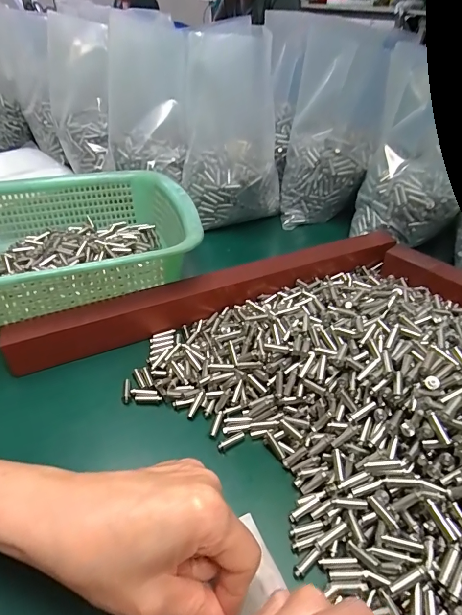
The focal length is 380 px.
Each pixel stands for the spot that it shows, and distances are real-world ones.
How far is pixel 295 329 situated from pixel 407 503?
0.136 meters

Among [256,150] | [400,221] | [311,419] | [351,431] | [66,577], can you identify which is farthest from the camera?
[256,150]

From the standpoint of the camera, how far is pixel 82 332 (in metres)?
0.317

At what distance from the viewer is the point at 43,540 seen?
16.4 cm

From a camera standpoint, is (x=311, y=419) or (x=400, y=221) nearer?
(x=311, y=419)

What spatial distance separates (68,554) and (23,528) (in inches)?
0.91

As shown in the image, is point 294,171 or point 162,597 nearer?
point 162,597

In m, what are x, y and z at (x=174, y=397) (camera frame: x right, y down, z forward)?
(-0.044, 0.071, 0.297)

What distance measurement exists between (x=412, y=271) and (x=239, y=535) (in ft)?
1.047

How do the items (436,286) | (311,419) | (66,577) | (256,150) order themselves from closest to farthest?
(66,577), (311,419), (436,286), (256,150)

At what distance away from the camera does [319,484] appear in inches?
9.57

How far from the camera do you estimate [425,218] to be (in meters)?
0.423

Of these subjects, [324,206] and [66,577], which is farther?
[324,206]

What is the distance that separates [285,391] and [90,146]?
50.8 centimetres

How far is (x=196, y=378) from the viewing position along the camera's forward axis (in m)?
0.307

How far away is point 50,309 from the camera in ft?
1.064

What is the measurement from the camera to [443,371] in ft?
0.837

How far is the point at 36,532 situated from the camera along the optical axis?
165 mm

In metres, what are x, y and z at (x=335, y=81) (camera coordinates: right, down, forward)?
(0.118, -0.253, 0.425)

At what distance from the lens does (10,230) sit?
0.461 m

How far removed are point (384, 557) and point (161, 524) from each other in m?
0.125

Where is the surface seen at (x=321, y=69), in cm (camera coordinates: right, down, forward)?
(10.5, -27.7, 44.2)

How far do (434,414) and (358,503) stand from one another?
7.0 cm
